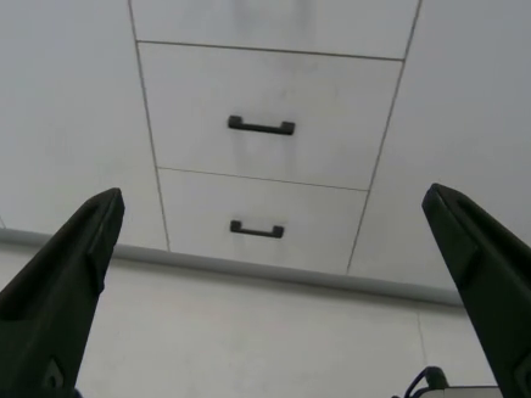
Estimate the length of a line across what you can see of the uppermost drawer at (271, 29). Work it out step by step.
True size ~ 37.1 cm
Edge pixels: (137, 29), (409, 29)
Size in pixels = 409 - 137 = 272 px
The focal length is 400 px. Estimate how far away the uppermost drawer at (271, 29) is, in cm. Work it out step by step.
Distance = focal length * true size / size in pixels = 400 * 37.1 / 272 = 54.6 cm
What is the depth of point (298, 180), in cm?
68.2
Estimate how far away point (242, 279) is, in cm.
92.1
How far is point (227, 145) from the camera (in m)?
0.662
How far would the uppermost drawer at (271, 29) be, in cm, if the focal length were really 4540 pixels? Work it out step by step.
Distance = focal length * true size / size in pixels = 4540 * 37.1 / 272 = 619.2 cm
